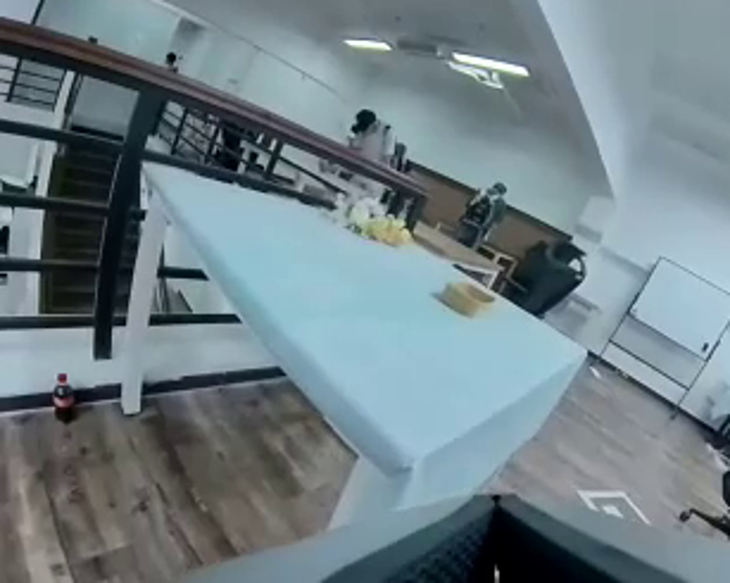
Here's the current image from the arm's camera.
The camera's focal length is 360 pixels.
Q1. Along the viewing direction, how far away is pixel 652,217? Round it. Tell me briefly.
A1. The camera is separated from pixel 652,217 by 3.6 m.

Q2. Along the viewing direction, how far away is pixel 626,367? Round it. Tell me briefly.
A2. The camera is separated from pixel 626,367 by 3.7 m.

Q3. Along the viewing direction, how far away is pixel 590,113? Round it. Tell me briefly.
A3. The camera is separated from pixel 590,113 by 2.4 m.

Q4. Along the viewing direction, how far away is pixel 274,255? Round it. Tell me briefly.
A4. The camera is separated from pixel 274,255 by 0.7 m.

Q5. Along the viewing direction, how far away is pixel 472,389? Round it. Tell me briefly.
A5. The camera is separated from pixel 472,389 by 0.5 m.

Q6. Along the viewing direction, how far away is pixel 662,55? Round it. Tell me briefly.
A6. The camera is separated from pixel 662,55 by 2.5 m.

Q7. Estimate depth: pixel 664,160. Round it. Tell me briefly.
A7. The distance from the camera to pixel 664,160 is 3.5 m.

